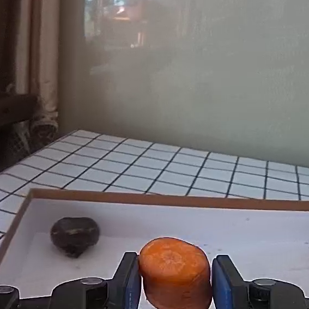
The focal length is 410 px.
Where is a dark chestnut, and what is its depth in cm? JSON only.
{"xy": [74, 235], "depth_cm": 33.0}
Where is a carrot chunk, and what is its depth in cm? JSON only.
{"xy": [175, 283], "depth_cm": 12.9}
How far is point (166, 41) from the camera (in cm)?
66.9
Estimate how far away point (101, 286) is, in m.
0.103
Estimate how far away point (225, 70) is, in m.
0.659
